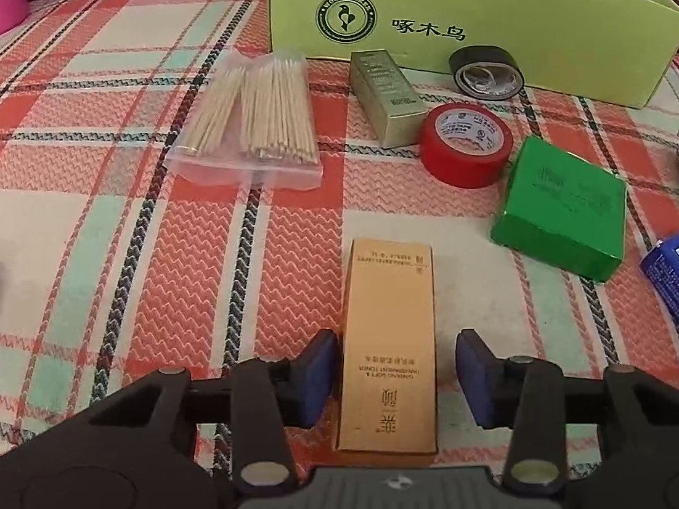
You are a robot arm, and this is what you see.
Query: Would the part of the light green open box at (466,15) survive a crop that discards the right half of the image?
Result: no
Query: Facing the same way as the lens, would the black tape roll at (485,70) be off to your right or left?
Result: right
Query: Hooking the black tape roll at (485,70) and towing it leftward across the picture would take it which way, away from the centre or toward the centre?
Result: toward the centre
